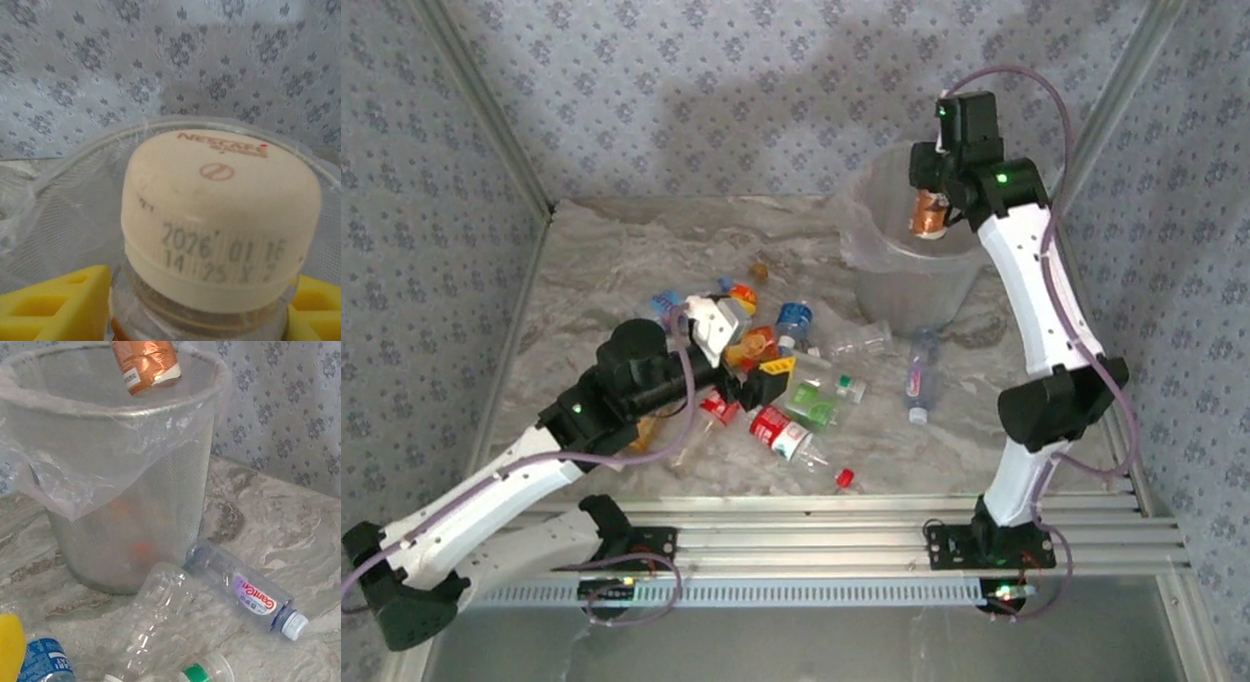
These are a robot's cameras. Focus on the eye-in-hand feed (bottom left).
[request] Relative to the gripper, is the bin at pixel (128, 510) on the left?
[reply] Yes.
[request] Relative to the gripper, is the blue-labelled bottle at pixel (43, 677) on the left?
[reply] Yes.
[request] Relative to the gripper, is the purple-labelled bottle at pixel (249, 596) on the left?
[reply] No.
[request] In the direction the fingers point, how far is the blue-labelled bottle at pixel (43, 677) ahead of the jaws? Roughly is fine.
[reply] Roughly 16 centimeters.
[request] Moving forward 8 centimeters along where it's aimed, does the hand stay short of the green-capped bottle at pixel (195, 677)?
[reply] Yes.
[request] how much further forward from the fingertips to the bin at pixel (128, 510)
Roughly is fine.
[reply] Roughly 29 centimeters.
